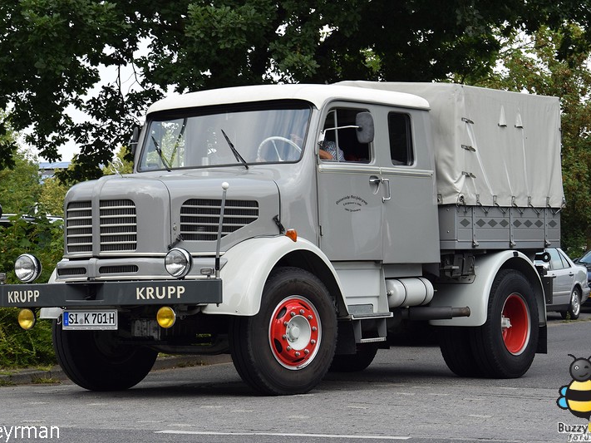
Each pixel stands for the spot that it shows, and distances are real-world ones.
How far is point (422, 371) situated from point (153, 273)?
4.87 metres

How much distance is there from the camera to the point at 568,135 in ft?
137

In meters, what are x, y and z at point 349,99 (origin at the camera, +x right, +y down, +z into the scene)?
(0.51, -1.16, 11.69)

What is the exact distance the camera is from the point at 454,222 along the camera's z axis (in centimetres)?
1245

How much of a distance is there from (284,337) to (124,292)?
4.64 ft

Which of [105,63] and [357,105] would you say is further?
[105,63]

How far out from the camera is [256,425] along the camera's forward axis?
8.40 m

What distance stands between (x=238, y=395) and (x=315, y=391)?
80cm

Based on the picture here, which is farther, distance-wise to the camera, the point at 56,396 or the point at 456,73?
the point at 456,73

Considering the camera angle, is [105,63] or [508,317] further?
[105,63]

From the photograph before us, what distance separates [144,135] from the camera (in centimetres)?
1216

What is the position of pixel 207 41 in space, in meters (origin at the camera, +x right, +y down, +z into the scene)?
(-1.29, -2.62, 17.94)

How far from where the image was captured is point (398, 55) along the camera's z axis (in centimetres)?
2252

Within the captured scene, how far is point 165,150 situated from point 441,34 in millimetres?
10599

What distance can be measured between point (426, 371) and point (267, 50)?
24.1 ft

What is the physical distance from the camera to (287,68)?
1827 cm

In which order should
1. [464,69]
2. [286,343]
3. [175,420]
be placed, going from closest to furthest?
[175,420] < [286,343] < [464,69]

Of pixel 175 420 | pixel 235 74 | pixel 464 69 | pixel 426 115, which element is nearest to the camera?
pixel 175 420

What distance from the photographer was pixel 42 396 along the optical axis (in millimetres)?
11083

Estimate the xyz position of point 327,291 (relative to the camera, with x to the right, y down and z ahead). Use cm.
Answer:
(29, 62, 1094)

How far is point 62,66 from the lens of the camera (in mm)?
17774

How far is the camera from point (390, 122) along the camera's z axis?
12153 millimetres

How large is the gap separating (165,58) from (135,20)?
5.32ft
